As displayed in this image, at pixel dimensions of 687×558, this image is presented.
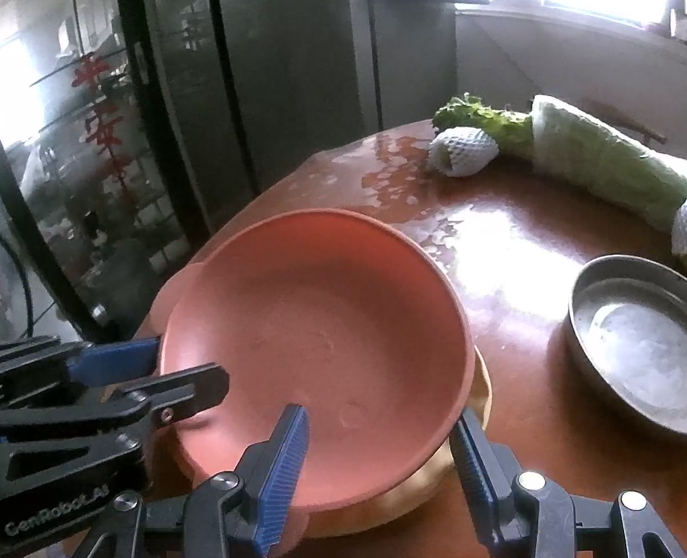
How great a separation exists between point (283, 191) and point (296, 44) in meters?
0.640

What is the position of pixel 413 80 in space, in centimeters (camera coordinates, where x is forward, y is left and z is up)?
(90.9, -18.7, 58.8)

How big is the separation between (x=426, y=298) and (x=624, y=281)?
157mm

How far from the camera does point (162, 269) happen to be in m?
1.593

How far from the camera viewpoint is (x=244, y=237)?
190 millimetres

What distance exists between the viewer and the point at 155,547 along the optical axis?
0.197 ft

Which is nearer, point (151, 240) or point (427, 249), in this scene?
point (427, 249)

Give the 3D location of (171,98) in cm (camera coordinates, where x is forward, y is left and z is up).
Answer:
(118.4, 71.1, 74.8)

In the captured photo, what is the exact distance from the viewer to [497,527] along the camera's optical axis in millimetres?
60

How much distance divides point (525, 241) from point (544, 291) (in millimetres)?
56

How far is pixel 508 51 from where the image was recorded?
3.186 feet

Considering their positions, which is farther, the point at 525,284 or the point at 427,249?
the point at 427,249

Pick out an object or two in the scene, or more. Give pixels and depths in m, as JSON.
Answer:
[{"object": "yellow plate", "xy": [423, 488], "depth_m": 0.113}, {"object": "pink bowl", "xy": [320, 353], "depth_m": 0.168}]

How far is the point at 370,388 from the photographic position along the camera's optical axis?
0.150 meters

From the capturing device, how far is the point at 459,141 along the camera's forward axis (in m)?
0.309

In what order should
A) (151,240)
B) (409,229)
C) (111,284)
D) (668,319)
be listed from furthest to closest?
(151,240) > (111,284) > (409,229) > (668,319)

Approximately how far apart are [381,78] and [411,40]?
20.1 centimetres

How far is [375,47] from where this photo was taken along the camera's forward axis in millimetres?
728
